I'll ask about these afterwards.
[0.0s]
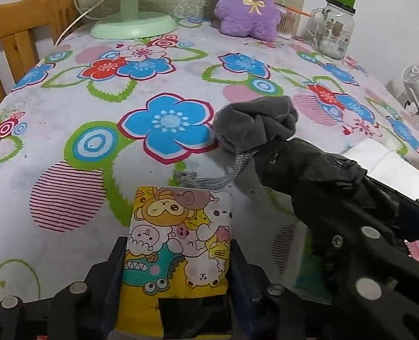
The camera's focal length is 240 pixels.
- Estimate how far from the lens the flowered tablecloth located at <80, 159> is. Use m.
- 0.160 m.
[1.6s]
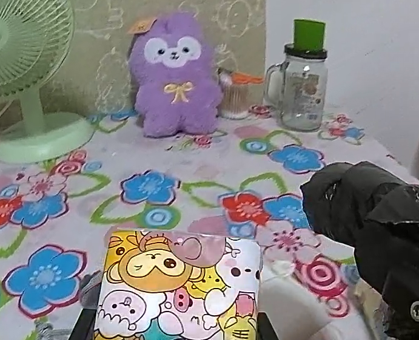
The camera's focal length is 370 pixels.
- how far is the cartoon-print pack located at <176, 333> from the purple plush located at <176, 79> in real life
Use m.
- 0.514 m.
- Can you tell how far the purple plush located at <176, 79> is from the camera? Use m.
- 0.572 m.
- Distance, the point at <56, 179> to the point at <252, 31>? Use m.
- 0.447 m.
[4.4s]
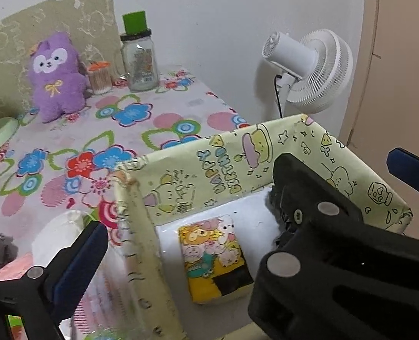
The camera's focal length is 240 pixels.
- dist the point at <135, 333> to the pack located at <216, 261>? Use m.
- 0.101 m.
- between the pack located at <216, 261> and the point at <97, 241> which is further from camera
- The pack located at <216, 261>.
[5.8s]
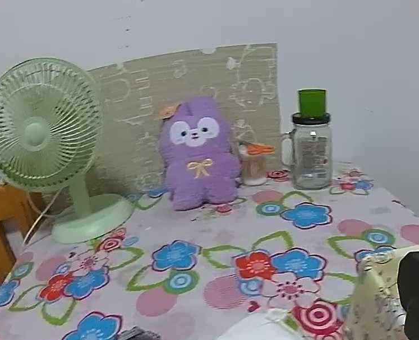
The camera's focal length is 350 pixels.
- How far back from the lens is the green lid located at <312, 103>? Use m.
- 0.594 m.
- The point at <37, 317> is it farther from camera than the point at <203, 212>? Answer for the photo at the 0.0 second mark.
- No.
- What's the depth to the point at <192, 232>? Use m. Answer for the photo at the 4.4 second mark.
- 0.209 m.
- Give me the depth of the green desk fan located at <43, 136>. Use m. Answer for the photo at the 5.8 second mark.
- 0.481 m.
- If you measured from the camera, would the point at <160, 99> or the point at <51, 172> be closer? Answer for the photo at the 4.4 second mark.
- The point at <51, 172>.
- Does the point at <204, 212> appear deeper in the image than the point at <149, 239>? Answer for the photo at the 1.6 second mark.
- Yes.
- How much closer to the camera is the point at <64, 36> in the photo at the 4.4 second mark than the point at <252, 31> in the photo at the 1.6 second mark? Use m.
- 0.237 m.
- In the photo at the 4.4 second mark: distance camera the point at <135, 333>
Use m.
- 0.167 m.
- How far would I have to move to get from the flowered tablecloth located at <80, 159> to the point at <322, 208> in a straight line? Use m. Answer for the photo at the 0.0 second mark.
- 0.161 m.
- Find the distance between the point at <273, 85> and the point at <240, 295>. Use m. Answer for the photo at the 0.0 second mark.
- 0.261 m.
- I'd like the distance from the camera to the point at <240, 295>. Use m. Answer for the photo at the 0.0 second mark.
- 0.080 m.
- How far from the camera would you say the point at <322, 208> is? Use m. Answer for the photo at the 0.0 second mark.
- 0.089 m.
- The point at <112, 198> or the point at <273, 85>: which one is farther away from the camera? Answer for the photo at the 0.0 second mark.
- The point at <273, 85>.
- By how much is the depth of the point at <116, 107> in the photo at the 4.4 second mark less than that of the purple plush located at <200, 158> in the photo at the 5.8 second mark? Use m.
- 0.154 m.
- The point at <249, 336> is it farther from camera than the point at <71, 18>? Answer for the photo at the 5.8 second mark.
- No.
